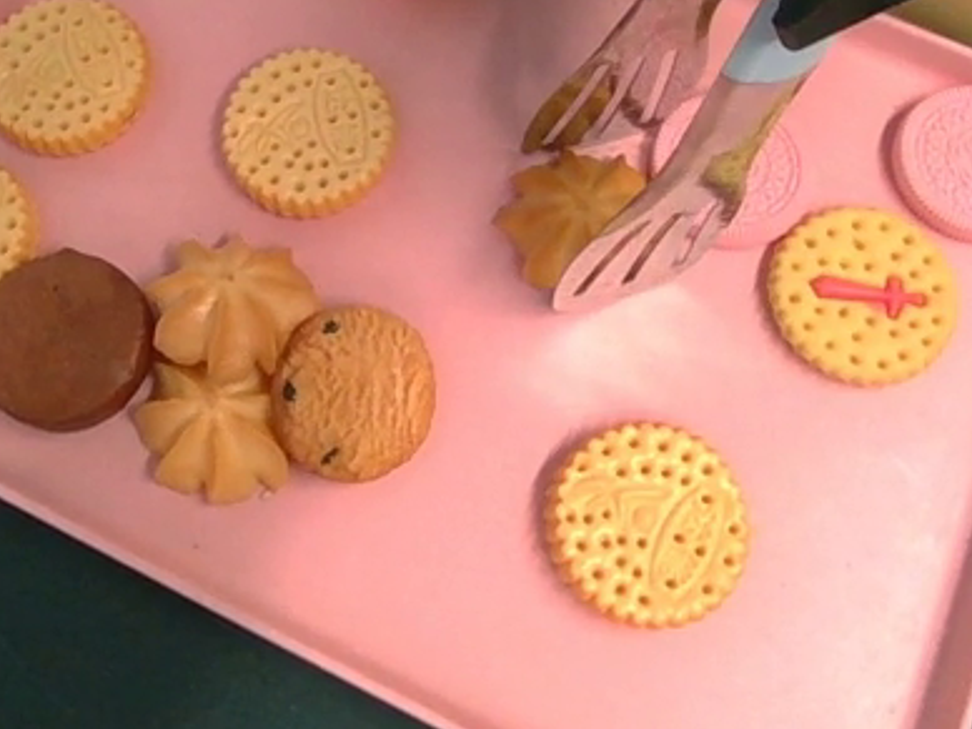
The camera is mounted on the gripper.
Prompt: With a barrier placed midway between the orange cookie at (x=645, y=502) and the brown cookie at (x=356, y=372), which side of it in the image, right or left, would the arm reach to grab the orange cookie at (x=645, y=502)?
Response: right

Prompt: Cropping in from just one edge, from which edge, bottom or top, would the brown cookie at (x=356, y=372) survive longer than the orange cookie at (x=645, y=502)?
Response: bottom

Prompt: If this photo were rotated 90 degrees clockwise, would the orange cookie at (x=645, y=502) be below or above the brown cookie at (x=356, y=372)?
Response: below

